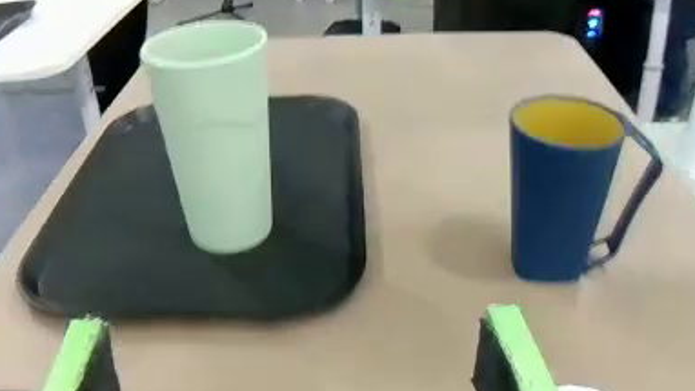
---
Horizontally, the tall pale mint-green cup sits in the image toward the left.
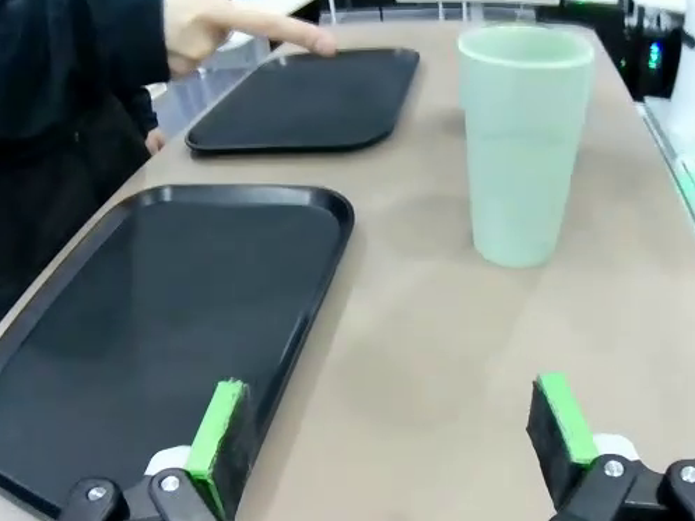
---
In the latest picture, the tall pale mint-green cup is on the right.
